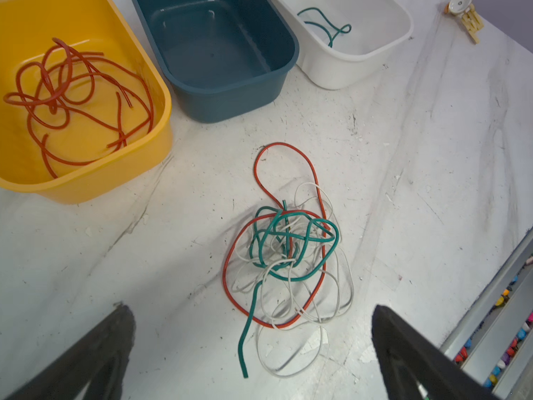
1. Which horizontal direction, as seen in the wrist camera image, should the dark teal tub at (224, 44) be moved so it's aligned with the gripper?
right
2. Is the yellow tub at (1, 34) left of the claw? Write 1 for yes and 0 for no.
1
